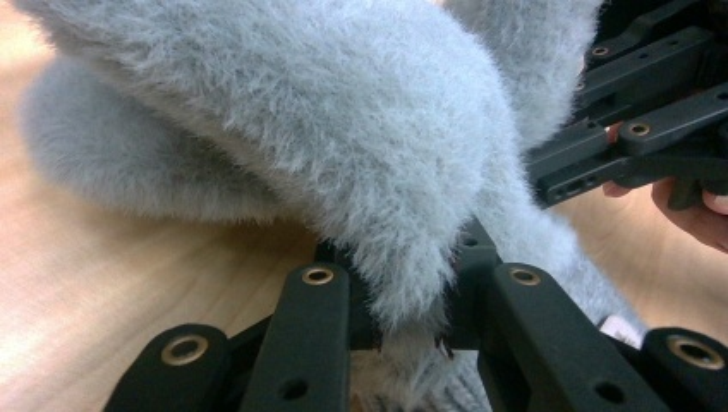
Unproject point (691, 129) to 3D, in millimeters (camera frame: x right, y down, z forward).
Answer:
(101, -24, 114)

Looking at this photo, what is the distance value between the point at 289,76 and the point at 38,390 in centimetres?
11.6

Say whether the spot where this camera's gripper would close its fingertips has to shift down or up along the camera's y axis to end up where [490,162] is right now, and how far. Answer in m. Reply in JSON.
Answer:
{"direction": "up", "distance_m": 0.019}

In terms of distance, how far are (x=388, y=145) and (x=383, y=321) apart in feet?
0.128

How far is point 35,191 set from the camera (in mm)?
129

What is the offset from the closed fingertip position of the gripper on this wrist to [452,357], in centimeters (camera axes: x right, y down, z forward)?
(1.1, 2.9, -2.5)

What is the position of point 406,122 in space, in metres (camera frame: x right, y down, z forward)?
(0.009, -0.017, 0.078)

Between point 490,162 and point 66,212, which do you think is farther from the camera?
point 66,212

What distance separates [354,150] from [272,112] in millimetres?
18

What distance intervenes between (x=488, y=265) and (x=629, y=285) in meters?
0.193

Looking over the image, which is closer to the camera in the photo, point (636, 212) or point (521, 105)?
point (521, 105)

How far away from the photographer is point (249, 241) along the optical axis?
0.149 m

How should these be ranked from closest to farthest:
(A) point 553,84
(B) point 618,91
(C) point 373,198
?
(C) point 373,198 < (A) point 553,84 < (B) point 618,91

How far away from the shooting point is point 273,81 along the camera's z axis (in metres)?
0.072

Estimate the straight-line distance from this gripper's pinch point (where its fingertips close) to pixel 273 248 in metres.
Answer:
0.061

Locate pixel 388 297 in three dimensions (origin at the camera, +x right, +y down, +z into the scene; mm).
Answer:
(5, 20, 83)

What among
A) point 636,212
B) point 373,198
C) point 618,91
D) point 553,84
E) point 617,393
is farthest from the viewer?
point 636,212

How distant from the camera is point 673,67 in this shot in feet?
0.427

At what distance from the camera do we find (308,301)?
0.067 metres

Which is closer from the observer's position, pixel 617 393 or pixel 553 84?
pixel 617 393

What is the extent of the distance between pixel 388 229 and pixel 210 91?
4.5 cm

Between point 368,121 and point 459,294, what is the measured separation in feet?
0.141

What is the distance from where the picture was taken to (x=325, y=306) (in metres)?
0.065

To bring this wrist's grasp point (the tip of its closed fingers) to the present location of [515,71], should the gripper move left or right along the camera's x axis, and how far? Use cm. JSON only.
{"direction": "right", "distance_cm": 3.9}

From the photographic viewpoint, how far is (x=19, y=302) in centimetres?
11.3

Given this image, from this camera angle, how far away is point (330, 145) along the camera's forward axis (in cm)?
7.5

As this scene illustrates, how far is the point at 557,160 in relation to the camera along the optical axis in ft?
0.404
